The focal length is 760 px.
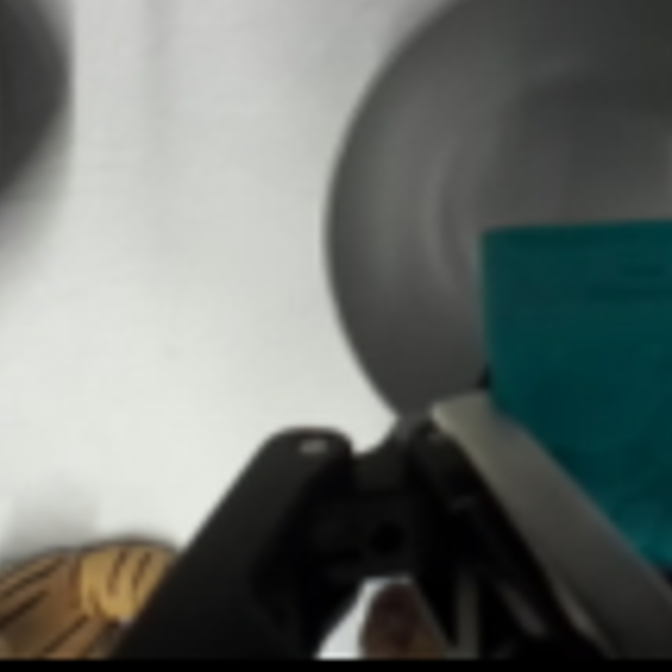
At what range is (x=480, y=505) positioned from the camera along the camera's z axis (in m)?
0.096

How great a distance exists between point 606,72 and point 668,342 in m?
0.195

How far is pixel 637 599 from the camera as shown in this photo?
0.241ft

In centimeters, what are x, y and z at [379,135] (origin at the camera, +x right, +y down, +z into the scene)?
(1.5, -6.7, 25.0)

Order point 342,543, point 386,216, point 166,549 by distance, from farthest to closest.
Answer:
point 166,549, point 386,216, point 342,543

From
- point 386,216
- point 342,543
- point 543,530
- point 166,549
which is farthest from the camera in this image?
point 166,549

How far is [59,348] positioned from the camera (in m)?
0.334

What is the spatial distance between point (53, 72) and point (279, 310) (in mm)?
122

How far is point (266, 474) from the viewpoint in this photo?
10.7 centimetres

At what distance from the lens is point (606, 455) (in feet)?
0.374

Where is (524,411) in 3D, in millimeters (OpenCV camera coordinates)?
(28, 12, 113)

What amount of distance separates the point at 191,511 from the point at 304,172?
15.5 cm

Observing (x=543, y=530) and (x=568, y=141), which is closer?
(x=543, y=530)

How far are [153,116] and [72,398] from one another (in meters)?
0.122

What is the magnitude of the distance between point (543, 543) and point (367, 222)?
0.192 meters

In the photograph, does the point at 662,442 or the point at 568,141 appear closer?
the point at 662,442

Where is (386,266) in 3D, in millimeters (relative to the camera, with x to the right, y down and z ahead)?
(19, -25, 278)

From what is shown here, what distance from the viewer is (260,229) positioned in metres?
0.308

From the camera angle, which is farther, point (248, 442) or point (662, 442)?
point (248, 442)

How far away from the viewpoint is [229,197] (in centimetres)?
30.6

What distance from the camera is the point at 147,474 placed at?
346 millimetres

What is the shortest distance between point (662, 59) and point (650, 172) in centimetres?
4.3

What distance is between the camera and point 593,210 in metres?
0.284
